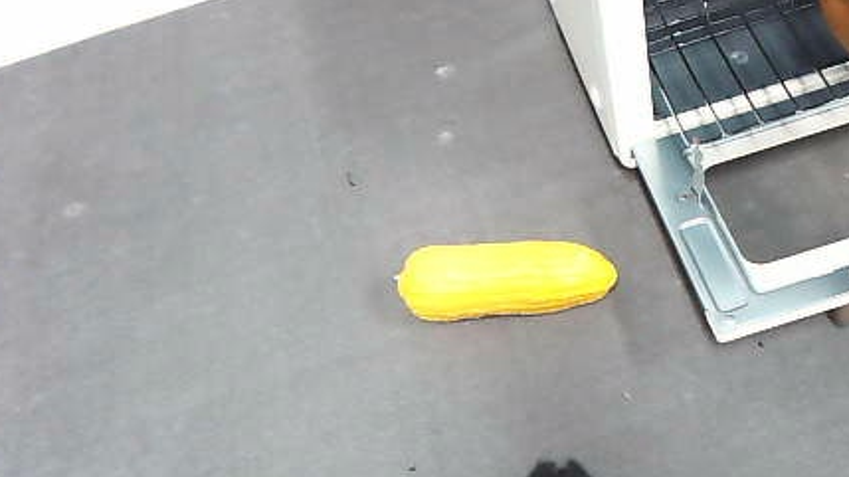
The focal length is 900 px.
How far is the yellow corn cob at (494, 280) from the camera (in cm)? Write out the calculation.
Real size: about 13.5 cm
Edges: (399, 285), (616, 274)
Apparent size = sqrt((616 - 399)^2 + (285 - 274)^2) = 217 px
Distance = focal length * real size / apparent size = 900 * 13.5 / 217 = 56.0 cm
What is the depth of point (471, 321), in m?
0.58
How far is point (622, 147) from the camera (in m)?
0.58
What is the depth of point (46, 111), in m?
0.77
